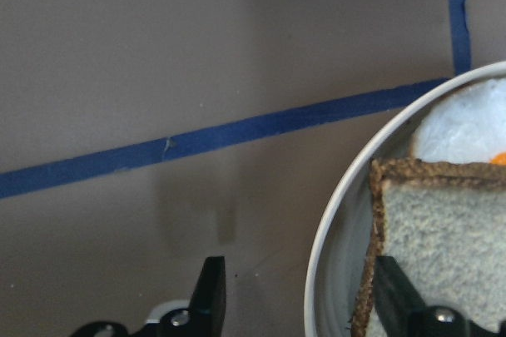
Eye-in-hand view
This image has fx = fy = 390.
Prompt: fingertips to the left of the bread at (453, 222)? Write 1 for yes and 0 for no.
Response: 1

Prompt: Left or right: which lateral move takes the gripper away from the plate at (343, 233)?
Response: left

